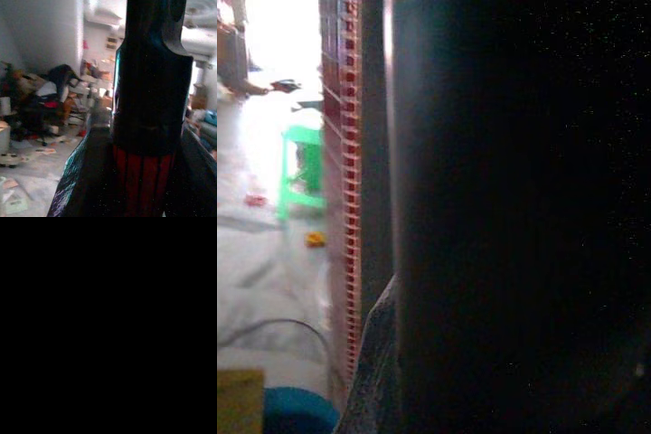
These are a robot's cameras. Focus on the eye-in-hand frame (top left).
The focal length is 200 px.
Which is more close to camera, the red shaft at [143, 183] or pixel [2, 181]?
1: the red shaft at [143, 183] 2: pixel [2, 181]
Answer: 1
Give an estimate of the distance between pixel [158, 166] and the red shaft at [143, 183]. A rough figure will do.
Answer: 8 mm
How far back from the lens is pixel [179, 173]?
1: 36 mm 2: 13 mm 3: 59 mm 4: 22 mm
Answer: 3
